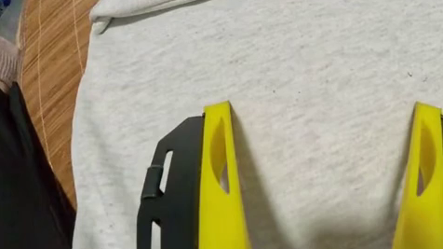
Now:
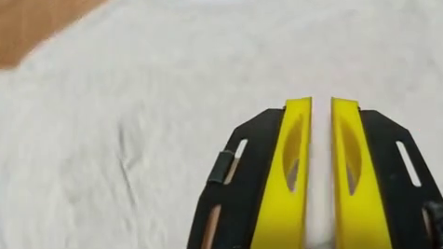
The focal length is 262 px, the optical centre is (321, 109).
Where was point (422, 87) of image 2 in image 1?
out of view
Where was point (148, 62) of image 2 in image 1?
out of view
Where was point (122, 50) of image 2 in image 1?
out of view
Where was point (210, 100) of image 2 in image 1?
out of view
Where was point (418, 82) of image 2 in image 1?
out of view
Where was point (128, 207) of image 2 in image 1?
out of view
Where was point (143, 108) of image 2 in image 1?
out of view
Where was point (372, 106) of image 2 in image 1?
out of view
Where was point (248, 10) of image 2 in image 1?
out of view
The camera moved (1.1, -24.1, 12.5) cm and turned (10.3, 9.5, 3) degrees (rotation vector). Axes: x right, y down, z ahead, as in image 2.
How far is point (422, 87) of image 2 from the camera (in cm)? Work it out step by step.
In image 1: out of view, so can't triangulate
Depth ≈ 27.1 cm
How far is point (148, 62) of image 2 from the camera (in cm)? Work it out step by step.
In image 1: out of view, so can't triangulate
Depth ≈ 25.5 cm
